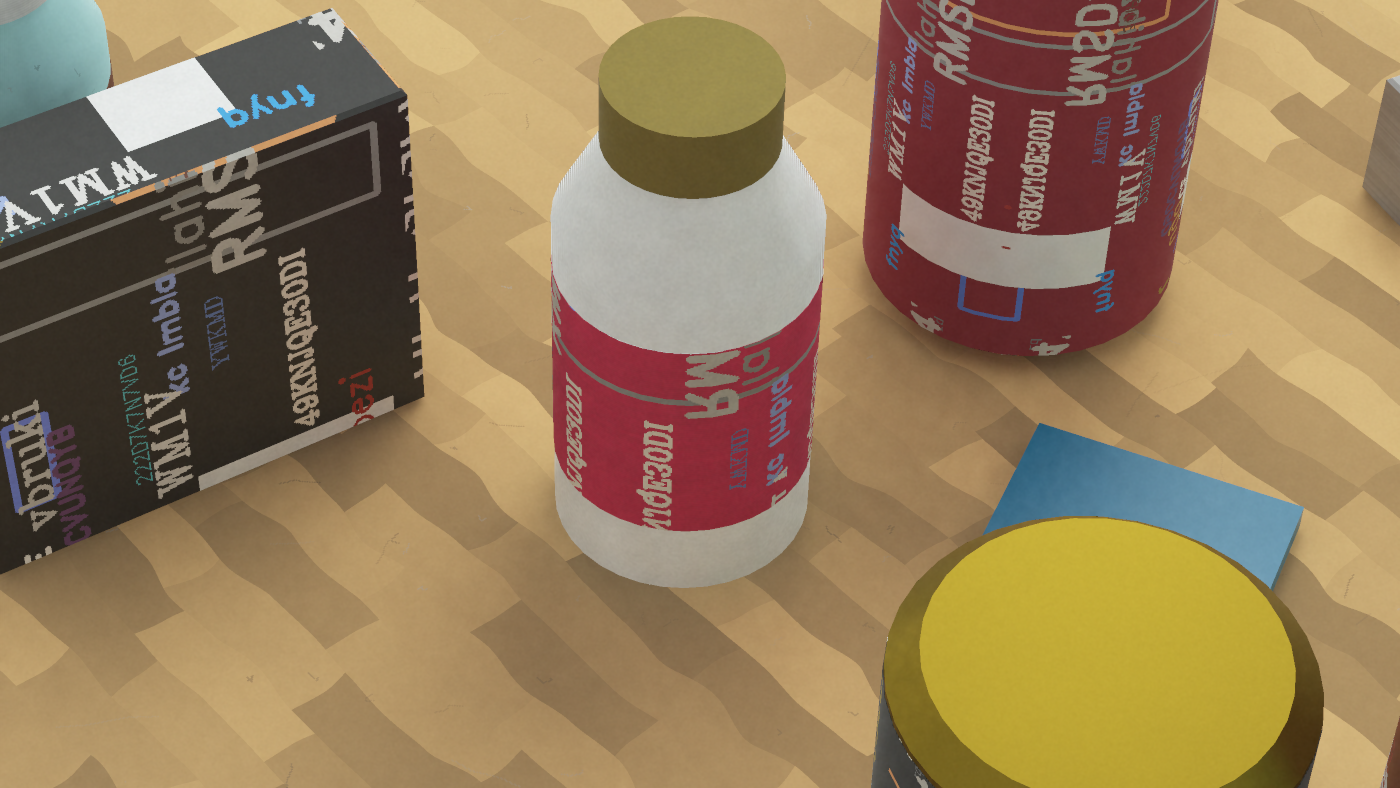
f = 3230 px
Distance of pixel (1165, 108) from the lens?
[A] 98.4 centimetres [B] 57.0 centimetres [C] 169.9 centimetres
B
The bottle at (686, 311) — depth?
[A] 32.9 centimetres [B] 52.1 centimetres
B
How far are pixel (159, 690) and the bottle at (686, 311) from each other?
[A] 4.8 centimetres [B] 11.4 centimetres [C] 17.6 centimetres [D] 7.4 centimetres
B
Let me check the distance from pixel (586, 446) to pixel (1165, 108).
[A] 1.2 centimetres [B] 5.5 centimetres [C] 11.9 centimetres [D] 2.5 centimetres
C
